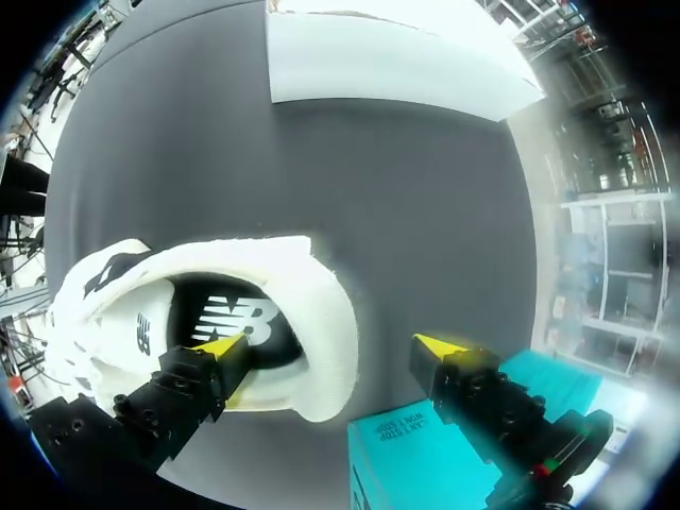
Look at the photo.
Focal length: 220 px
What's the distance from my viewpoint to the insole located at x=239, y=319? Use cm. Around 12.2 centimeters.
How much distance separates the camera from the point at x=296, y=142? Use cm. Around 16.5 centimeters.
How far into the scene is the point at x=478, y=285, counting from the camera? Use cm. Around 19.9 centimeters.
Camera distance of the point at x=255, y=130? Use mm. Around 158 millimeters.
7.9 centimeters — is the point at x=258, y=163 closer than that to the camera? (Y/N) N.
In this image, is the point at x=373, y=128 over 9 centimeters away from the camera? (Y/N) Y.
